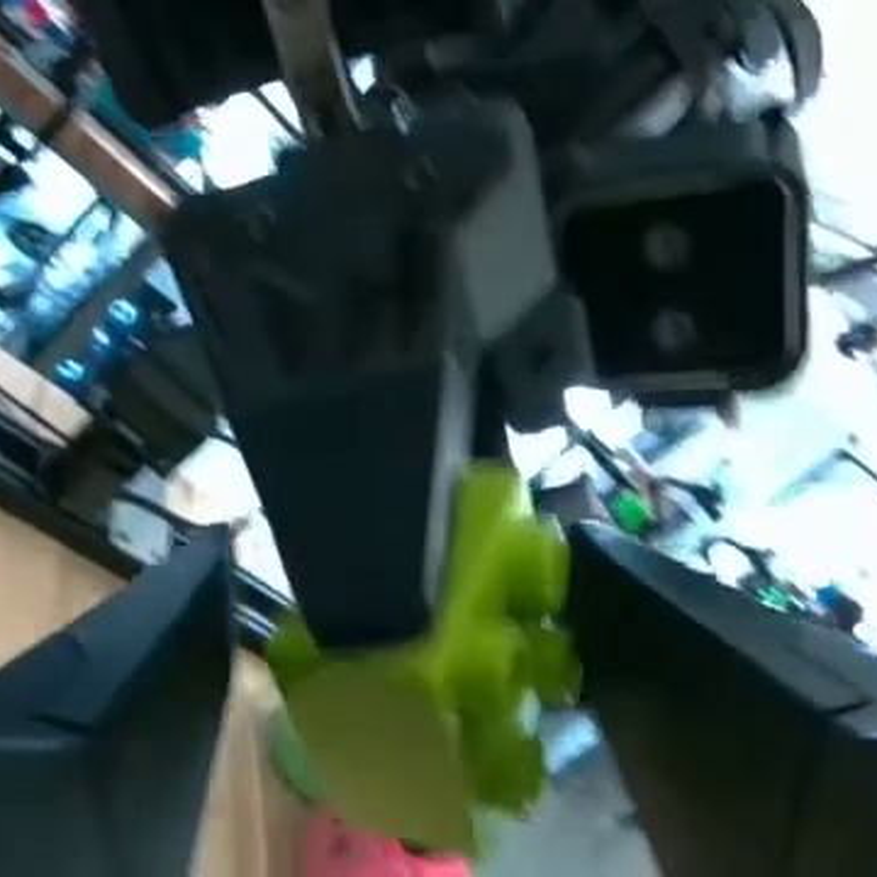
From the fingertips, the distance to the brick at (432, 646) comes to 1.2 in.
